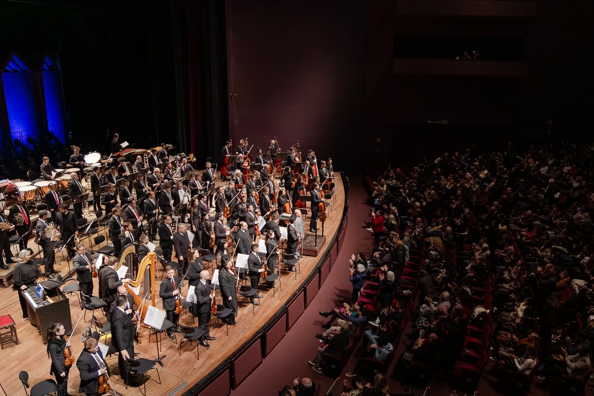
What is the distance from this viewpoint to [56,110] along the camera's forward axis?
20875 mm

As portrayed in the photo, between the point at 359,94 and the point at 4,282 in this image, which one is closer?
the point at 4,282

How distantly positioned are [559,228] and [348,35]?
12.4 metres

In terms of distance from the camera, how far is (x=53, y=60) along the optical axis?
20352mm

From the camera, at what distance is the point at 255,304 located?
395 inches

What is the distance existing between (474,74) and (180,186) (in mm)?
13290

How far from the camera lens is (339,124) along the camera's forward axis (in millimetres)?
21671

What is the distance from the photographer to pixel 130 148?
790 inches

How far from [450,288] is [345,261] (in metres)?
4.59

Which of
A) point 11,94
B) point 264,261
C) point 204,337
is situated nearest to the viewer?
point 204,337

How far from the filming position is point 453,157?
63.7 feet

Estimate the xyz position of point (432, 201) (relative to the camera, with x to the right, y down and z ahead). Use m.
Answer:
(3.84, 0.11, 14.06)

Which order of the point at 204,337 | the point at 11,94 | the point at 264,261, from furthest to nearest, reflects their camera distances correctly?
the point at 11,94 → the point at 264,261 → the point at 204,337

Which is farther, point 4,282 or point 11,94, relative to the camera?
point 11,94

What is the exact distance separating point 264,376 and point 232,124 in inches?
567

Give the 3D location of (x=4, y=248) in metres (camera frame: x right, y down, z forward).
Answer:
(-6.25, 1.09, 11.04)

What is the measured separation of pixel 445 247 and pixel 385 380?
4.93 metres

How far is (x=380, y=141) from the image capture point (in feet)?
71.9

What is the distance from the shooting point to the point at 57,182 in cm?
1422

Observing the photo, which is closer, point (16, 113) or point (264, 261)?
point (264, 261)

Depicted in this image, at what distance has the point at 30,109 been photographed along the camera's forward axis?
64.6ft

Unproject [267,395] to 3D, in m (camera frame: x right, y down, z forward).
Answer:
(-0.47, 3.21, 8.26)

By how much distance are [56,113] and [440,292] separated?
17.7 m
